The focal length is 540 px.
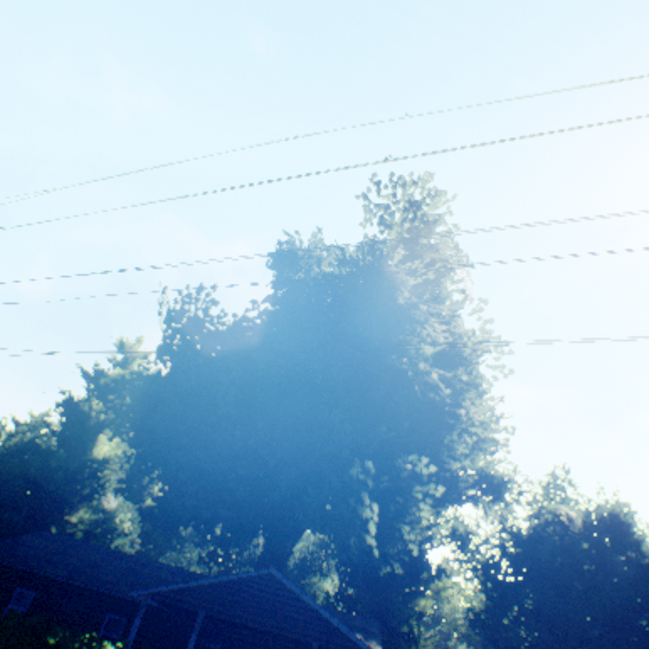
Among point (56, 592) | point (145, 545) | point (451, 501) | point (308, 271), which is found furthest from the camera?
point (145, 545)

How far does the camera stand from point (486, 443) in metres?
44.5

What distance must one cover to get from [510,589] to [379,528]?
91.6ft

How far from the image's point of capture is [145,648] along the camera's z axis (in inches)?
1094

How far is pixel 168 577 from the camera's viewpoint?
104 feet

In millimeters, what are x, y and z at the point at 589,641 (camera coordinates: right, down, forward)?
(23965, 28506, 50572)

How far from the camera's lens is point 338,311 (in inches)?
1182

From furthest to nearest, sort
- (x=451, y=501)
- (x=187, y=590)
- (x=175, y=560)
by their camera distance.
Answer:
(x=175, y=560)
(x=451, y=501)
(x=187, y=590)

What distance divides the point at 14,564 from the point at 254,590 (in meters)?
13.2

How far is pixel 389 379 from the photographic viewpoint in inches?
1167

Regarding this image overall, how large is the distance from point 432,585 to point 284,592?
17.6 meters

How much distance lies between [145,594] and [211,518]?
523 inches

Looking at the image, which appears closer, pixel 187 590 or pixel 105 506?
pixel 187 590

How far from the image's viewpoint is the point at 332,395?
28.2m

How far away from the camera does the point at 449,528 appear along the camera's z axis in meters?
48.0

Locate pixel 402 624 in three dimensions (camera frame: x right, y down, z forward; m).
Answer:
(4.88, 18.47, 34.79)

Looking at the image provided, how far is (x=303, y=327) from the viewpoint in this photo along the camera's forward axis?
2982cm

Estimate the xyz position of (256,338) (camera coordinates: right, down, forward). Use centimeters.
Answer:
(-371, 78, 2991)

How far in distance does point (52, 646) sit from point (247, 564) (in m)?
57.2

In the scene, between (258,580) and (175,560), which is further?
(175,560)

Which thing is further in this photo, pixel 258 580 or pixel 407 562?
pixel 407 562

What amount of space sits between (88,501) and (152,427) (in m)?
13.7

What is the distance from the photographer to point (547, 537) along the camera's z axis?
5337 cm
